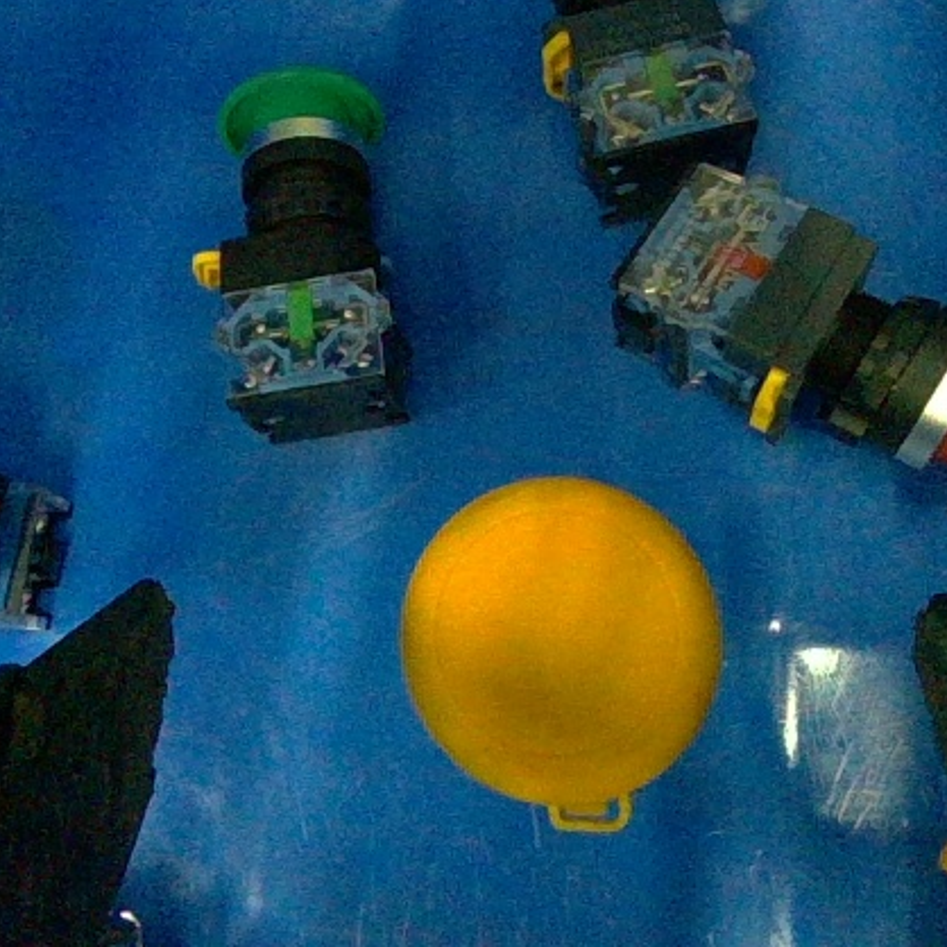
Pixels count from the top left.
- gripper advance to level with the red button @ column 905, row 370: 5.9 cm
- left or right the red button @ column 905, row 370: right
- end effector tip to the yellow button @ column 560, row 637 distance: 0.5 cm
